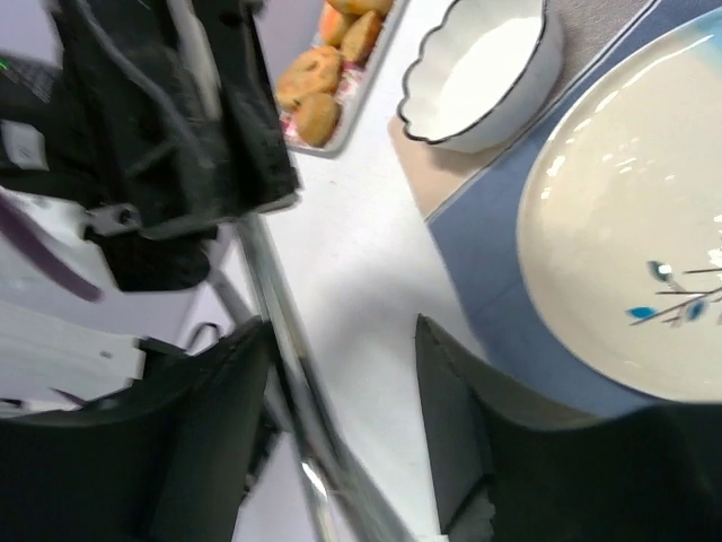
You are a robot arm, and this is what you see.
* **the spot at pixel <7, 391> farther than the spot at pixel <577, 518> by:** 350 millimeters
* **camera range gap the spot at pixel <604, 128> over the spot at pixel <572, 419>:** 205 millimeters
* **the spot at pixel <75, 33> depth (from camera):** 151 millimeters
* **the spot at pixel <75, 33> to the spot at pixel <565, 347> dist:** 272 millimeters
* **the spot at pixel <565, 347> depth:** 255 millimeters
